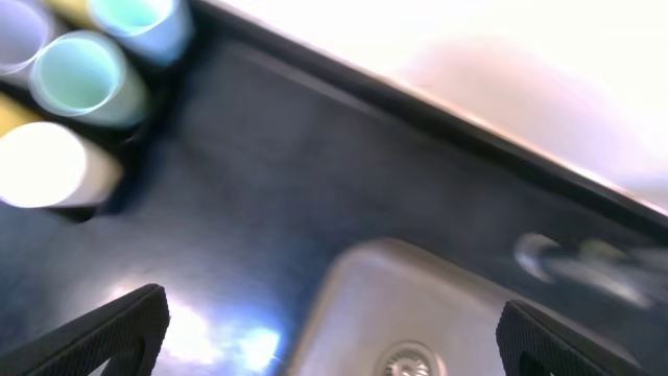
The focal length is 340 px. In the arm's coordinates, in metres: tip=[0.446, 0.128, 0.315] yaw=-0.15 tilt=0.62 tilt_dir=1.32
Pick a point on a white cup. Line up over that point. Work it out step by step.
White cup: at (58, 172)
Spot straight below the gripper: (314, 253)
Offset right in the image: about -0.230 m
Offset up in the image: about 0.068 m
Image right, in the arm's axes = (cos(yaw), sin(yaw)) = (cos(-0.15), sin(-0.15)) = (0.989, -0.149)
Image up, in the arm's axes = (-sin(yaw), cos(yaw)) = (0.149, 0.989)
Move = offset right * image right + offset up * image up = -0.230 * (0.989, -0.149) + 0.068 * (0.149, 0.989) = (-0.217, 0.102) m
Target = tip + move = (0.446, 0.128) + (-0.217, 0.102) = (0.229, 0.230) m
Length of the move = sqrt((-0.217)^2 + 0.102^2) = 0.240 m
Already lined up (within 0.02 m)? 0.240 >= 0.02, so no
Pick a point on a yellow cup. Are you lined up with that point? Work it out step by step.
Yellow cup: at (17, 115)
Spot straight below the gripper: (314, 253)
Offset right in the image: about -0.286 m
Offset up in the image: about 0.125 m
Image right, in the arm's axes = (cos(yaw), sin(yaw)) = (cos(-0.15), sin(-0.15)) = (0.989, -0.149)
Image up, in the arm's axes = (-sin(yaw), cos(yaw)) = (0.149, 0.989)
Move = offset right * image right + offset up * image up = -0.286 * (0.989, -0.149) + 0.125 * (0.149, 0.989) = (-0.264, 0.166) m
Target = tip + move = (0.446, 0.128) + (-0.264, 0.166) = (0.182, 0.294) m
Length of the move = sqrt((-0.264)^2 + 0.166^2) = 0.312 m
Lined up (within 0.02 m)? 0.312 >= 0.02, so no
